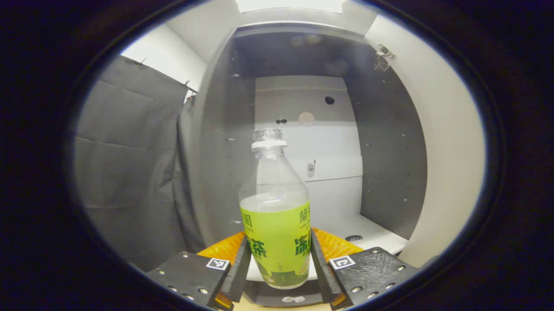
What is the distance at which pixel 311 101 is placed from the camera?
0.492 metres

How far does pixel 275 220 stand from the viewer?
3.77 inches

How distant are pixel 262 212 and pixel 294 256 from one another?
6.3 centimetres

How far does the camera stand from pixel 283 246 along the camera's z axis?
95 mm

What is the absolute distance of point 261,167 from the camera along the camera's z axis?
114 mm

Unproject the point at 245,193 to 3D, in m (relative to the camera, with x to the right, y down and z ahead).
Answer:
(-0.026, 0.034, 0.110)

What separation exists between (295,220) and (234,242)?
7.2 cm

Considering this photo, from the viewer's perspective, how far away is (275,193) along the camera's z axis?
0.337ft

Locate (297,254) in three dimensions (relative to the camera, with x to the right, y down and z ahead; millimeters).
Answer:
(19, 102, 97)

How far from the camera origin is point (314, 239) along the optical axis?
0.111 m

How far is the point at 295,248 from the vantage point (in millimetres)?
98

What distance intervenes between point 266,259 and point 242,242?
3.1 centimetres

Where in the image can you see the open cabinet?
[303,129]

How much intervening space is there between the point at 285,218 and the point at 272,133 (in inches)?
3.22

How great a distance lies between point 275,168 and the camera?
0.112 metres
